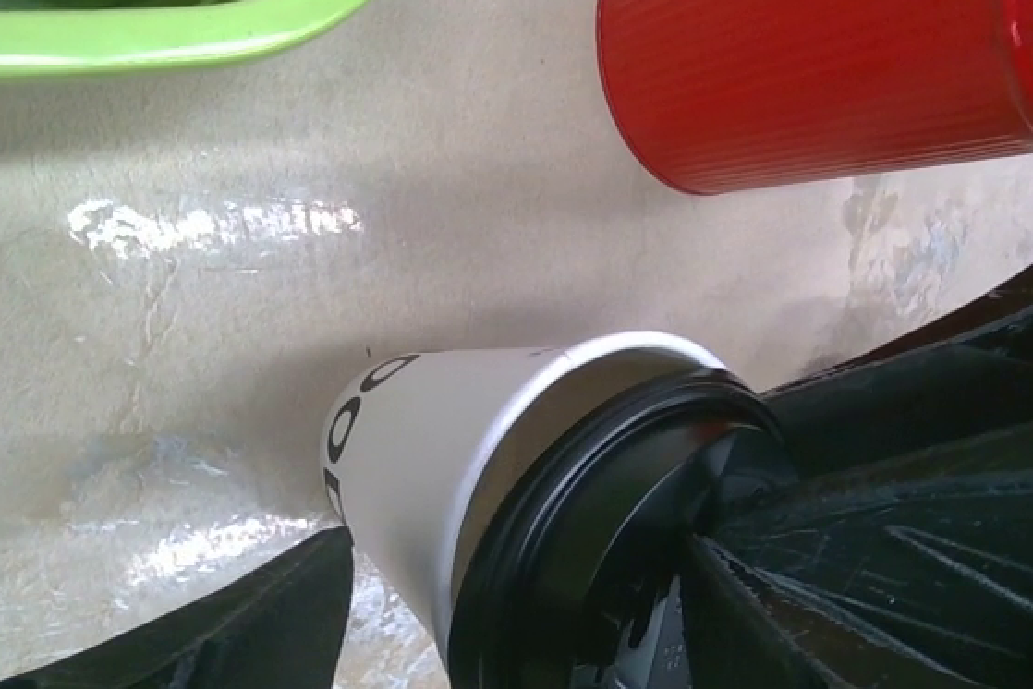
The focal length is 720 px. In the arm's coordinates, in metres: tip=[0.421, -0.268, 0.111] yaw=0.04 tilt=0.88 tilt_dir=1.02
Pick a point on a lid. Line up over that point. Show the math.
Lid: at (581, 590)
Going straight down, the gripper lands at: (513, 547)
Error right in the image ≈ -0.004 m
Error up in the image ≈ 0.000 m
Image right, in the arm's axes = (cos(yaw), sin(yaw)) = (cos(0.04), sin(0.04)) = (0.999, 0.040)
Image up, in the arm's axes = (-sin(yaw), cos(yaw)) = (-0.040, 0.999)
Move = error right × image right + error up × image up = -0.004 × (0.999, 0.040) + 0.000 × (-0.040, 0.999) = (-0.004, 0.000) m
Target = tip + move = (0.421, -0.268) + (-0.004, 0.000) = (0.417, -0.268) m
Distance to move = √((-0.004)² + 0.000²) = 0.004 m
Lined up before moving (within 0.02 m)? 0.004 < 0.02, so yes
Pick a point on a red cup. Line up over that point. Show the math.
Red cup: at (838, 71)
Going straight down, the gripper lands at: (513, 547)
Error right in the image ≈ 0.105 m
Error up in the image ≈ 0.113 m
Image right, in the arm's axes = (cos(yaw), sin(yaw)) = (cos(0.04), sin(0.04)) = (0.999, 0.040)
Image up, in the arm's axes = (-sin(yaw), cos(yaw)) = (-0.040, 0.999)
Move = error right × image right + error up × image up = 0.105 × (0.999, 0.040) + 0.113 × (-0.040, 0.999) = (0.100, 0.117) m
Target = tip + move = (0.421, -0.268) + (0.100, 0.117) = (0.521, -0.151) m
Distance to move = √(0.100² + 0.117²) = 0.154 m
Lined up before moving (within 0.02 m)? 0.154 ≥ 0.02, so no
